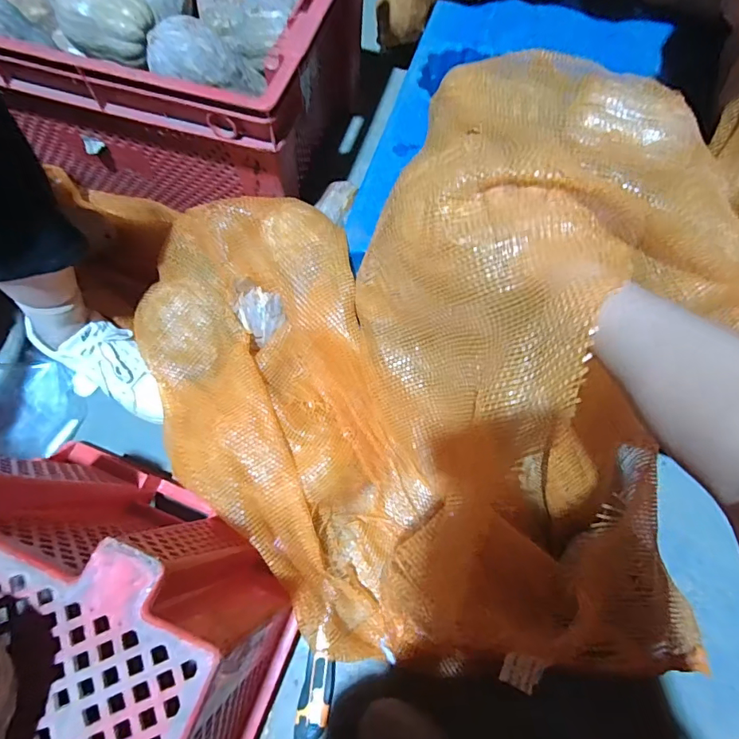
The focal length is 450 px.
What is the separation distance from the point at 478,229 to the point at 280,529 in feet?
1.362

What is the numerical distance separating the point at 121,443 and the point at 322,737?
1.603 ft

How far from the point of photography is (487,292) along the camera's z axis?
408 mm

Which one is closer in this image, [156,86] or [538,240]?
[538,240]

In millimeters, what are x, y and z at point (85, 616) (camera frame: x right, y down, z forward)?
(-205, 178, 326)

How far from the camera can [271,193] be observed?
2.156 ft

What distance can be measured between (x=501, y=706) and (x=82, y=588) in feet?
1.732

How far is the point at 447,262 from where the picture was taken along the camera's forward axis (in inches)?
16.69

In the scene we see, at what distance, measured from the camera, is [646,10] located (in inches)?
30.72

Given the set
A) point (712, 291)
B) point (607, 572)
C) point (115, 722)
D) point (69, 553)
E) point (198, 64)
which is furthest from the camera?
point (198, 64)

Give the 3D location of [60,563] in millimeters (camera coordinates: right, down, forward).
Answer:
(-239, 150, 350)

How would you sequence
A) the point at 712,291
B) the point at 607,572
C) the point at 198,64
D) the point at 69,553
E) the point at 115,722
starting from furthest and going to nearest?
1. the point at 198,64
2. the point at 712,291
3. the point at 607,572
4. the point at 69,553
5. the point at 115,722

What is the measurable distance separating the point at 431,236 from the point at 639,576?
0.400 meters

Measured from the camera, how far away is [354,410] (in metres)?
0.629

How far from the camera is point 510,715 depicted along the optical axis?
0.574 m

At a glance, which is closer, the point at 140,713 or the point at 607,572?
the point at 140,713

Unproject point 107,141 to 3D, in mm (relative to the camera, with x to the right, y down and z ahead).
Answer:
(-381, -332, 659)

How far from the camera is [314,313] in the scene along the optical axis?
580 millimetres

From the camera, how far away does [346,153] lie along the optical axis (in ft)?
2.913

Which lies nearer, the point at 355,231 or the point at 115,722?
the point at 115,722

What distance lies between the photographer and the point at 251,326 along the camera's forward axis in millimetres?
647

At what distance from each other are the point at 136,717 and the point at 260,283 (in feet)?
1.606

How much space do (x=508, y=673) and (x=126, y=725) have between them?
332 millimetres
